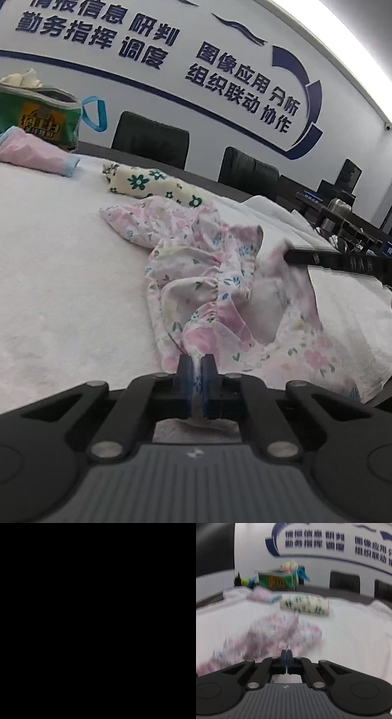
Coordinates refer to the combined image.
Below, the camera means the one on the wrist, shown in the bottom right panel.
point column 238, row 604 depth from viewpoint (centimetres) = 52
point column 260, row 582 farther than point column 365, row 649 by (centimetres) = 55
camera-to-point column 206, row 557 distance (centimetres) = 140
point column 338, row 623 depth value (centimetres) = 37
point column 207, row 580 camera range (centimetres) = 162
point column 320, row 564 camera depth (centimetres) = 229
